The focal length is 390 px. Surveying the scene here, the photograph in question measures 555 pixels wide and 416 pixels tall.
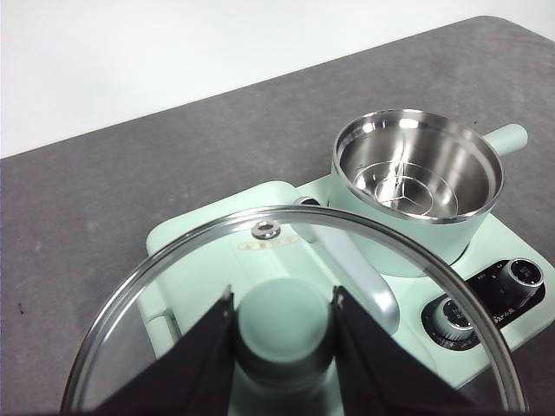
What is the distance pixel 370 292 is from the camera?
0.30 metres

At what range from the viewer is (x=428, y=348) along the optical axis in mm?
339

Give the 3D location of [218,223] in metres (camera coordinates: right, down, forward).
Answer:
(-0.031, 0.007, 0.185)

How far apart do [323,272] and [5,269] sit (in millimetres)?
370

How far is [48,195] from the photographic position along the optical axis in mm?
532

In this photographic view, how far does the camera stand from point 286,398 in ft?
0.36

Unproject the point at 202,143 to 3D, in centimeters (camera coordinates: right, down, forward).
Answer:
(-12.6, -10.1, 60.9)

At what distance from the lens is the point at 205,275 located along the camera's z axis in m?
0.35

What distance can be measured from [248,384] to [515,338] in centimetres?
33.0

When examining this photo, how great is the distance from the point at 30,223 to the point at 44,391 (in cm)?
22.5

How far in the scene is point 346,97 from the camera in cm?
69.5

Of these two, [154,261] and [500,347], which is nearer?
[500,347]

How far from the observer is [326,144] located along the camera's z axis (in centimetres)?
60.9

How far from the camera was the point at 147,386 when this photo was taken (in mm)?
74

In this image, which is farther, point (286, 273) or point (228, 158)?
point (228, 158)

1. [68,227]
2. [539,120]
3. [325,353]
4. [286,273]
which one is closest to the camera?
[325,353]

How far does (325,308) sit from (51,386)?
37.0 centimetres
